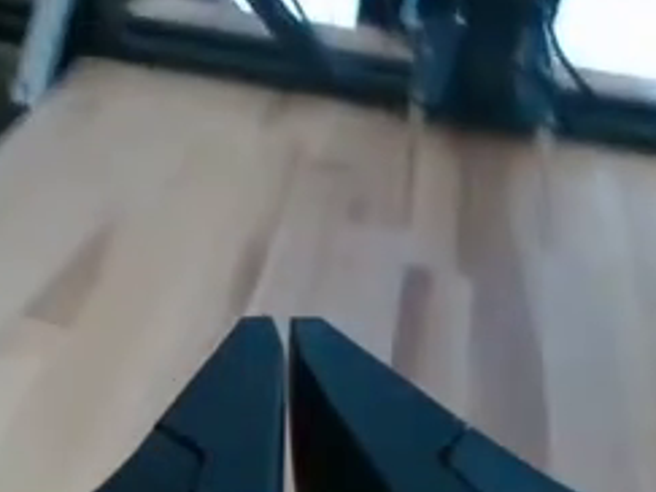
Prompt: i need the depth for the surface at (193, 190)
Measure in cm. Number only.
Response: 61.6

Prompt: Camera distance of the surface at (290, 255), in cm? Number only.
Response: 57.1

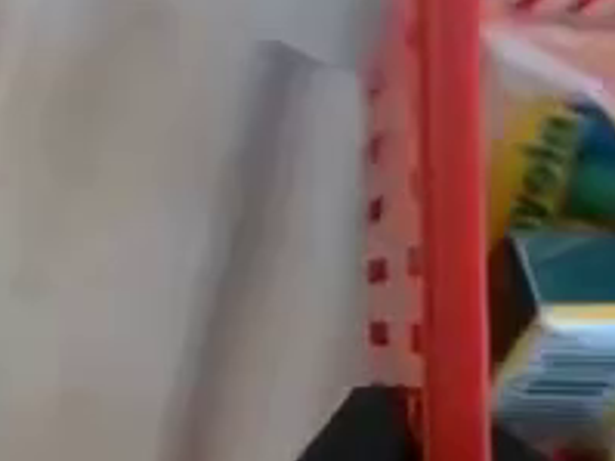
Prompt: i need the depth for the surface at (196, 440)
Measure in cm. Number only.
Response: 31.1

Prompt: Camera distance of the surface at (273, 366), in cm? Number only.
Response: 32.8

